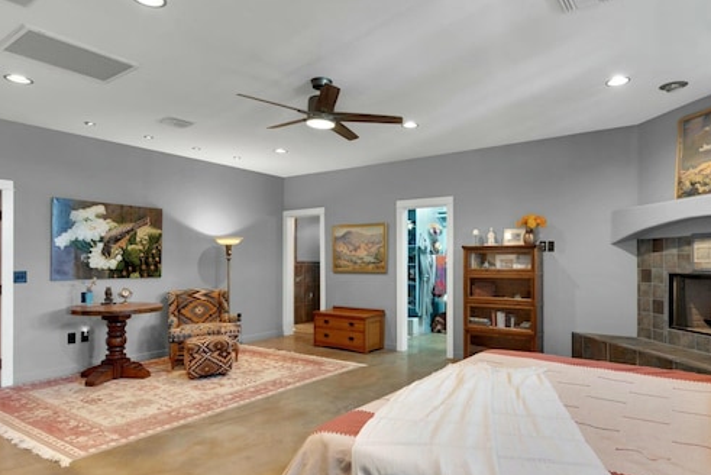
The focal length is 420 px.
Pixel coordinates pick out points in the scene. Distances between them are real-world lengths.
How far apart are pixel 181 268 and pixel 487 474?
5638 mm

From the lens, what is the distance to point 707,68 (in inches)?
118

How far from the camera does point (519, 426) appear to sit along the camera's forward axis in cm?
140

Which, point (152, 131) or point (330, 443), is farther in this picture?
point (152, 131)

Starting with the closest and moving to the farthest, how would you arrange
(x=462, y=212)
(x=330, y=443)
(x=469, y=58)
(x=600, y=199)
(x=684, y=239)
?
(x=330, y=443), (x=469, y=58), (x=684, y=239), (x=600, y=199), (x=462, y=212)

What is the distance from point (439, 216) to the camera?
309 inches

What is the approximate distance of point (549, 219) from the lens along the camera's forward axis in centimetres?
478

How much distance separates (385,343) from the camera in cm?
607

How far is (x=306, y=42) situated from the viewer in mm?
2862

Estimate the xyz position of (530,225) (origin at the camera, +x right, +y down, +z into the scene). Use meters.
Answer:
(2.02, -0.14, 4.71)

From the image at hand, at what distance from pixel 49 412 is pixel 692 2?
17.6 feet

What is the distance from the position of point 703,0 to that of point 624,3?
0.41 meters

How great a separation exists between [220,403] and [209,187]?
3508mm

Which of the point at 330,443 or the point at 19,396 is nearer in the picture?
the point at 330,443

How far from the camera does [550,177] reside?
4.79 meters

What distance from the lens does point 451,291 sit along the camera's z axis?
216 inches

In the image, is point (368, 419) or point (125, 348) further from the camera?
point (125, 348)

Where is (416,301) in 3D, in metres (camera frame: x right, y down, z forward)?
(1.13, 1.18, 7.56)

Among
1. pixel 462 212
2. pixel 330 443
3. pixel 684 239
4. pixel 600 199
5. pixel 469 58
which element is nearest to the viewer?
pixel 330 443

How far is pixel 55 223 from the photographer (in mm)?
4979

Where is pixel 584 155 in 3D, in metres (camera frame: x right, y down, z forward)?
(2.57, -0.91, 4.56)

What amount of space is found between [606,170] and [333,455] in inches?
173

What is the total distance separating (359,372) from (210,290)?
247 centimetres
